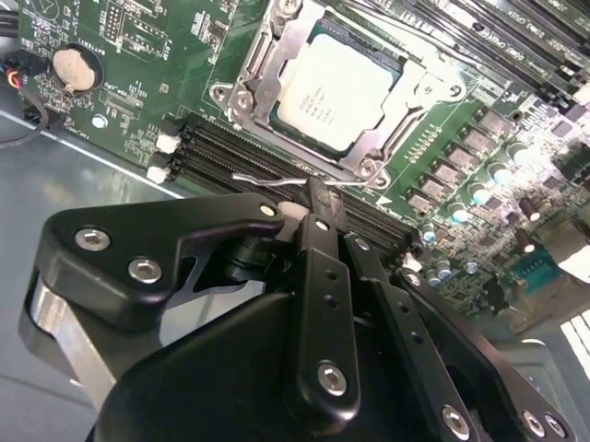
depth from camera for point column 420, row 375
Its depth is about 7.3 cm.
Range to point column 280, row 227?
Its depth is about 11.1 cm.
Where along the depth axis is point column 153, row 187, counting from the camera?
It's 20.8 cm away.
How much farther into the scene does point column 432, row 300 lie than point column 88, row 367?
It's 4.6 cm deeper.
